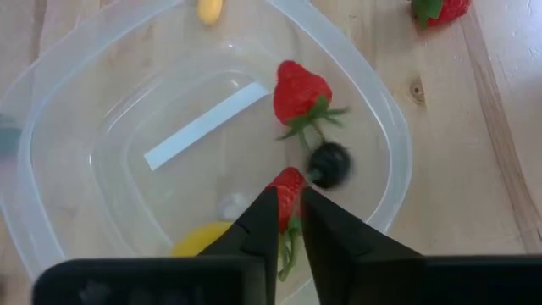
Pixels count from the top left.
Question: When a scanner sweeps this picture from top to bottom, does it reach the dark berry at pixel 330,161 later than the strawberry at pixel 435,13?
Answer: yes

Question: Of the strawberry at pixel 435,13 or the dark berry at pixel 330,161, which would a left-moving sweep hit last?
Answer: the dark berry

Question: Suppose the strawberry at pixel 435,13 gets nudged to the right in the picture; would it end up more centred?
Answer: no

